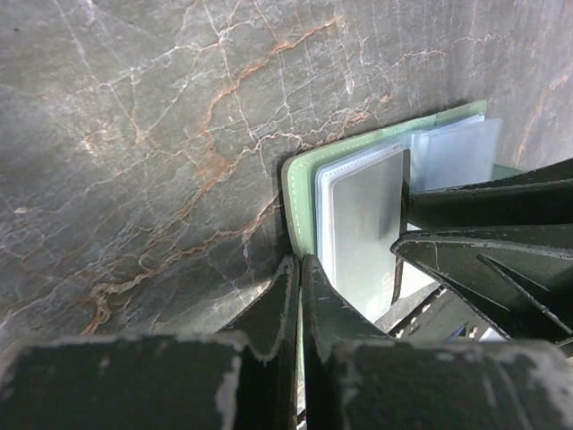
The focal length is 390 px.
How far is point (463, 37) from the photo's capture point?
0.641 feet

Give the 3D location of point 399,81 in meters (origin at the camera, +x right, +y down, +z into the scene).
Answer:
(0.050, -0.059, 0.169)

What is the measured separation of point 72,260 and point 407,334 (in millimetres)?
220

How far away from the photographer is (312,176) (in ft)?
0.465

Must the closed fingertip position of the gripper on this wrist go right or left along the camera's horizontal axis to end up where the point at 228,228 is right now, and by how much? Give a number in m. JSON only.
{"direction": "left", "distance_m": 0.024}

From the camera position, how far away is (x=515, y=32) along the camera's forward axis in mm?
240

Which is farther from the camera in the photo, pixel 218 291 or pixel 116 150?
pixel 218 291

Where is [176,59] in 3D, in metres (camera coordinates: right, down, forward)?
(-0.028, -0.040, 0.100)

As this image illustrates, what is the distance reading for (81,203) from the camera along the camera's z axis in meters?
0.095

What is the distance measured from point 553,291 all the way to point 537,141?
242mm

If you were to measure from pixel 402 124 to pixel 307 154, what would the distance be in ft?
0.201

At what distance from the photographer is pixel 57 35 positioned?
8.2 cm

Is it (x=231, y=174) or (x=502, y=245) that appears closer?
(x=231, y=174)

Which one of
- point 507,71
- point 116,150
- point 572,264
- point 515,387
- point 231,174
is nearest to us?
point 515,387

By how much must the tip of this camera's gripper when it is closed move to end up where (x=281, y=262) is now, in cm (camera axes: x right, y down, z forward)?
(-0.7, -0.1, 0.0)

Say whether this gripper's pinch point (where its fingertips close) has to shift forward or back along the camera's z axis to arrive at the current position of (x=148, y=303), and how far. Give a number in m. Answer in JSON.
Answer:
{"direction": "back", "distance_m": 0.034}

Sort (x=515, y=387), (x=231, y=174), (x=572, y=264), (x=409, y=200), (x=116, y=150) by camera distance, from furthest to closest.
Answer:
(x=409, y=200) → (x=572, y=264) → (x=231, y=174) → (x=116, y=150) → (x=515, y=387)

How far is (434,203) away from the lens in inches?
7.00

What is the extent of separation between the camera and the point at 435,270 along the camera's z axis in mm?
169

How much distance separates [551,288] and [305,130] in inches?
4.73

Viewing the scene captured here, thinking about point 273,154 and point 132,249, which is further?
point 273,154

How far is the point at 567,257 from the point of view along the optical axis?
5.23 inches

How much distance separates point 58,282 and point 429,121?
0.170 metres

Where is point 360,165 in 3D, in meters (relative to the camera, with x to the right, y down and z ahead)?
(0.029, -0.020, 0.153)

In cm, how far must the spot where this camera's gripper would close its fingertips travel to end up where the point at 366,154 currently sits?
5.2

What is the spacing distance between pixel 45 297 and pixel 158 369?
0.258ft

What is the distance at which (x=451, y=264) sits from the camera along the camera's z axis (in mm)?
163
